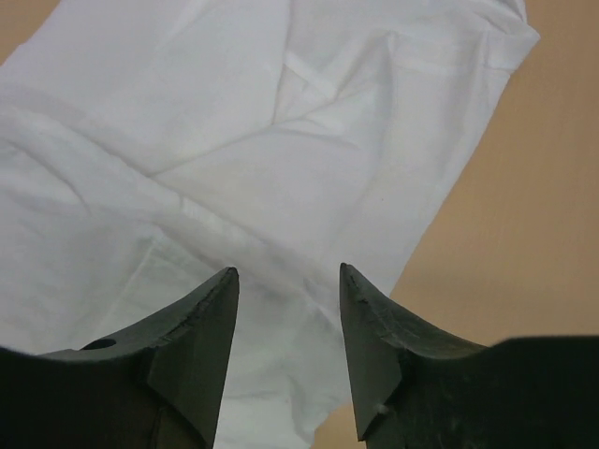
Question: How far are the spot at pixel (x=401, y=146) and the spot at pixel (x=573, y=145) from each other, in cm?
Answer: 15.0cm.

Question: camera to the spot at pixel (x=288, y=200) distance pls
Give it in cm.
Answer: 21.5cm.

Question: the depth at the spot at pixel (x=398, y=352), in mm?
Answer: 66mm.

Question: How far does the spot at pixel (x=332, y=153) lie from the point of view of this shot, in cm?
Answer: 21.7cm.

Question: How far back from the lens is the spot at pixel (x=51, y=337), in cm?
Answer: 19.9cm.

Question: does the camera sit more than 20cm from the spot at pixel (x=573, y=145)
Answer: Yes.

